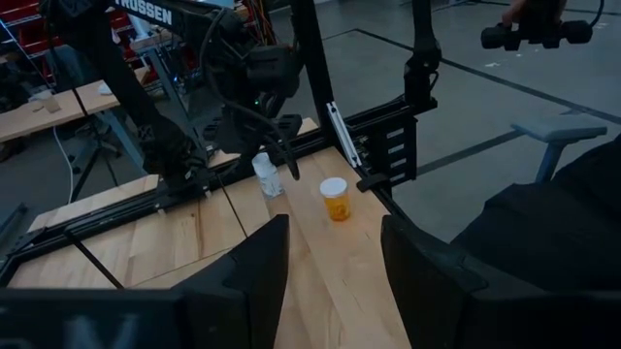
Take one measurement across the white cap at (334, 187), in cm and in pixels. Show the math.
Real size ≈ 4.4 cm
Edges: (320, 187), (346, 187)
Apparent size = 346 − 320 = 26 px
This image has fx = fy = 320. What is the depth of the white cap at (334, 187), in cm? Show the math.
Depth = focal length × real size ÷ apparent size = 320 × 4.4 ÷ 26 = 54.2 cm
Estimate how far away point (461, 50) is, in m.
3.279
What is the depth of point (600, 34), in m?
2.863
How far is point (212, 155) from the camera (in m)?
0.833
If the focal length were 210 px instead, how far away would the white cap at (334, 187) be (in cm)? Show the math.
Depth = focal length × real size ÷ apparent size = 210 × 4.4 ÷ 26 = 35.5 cm
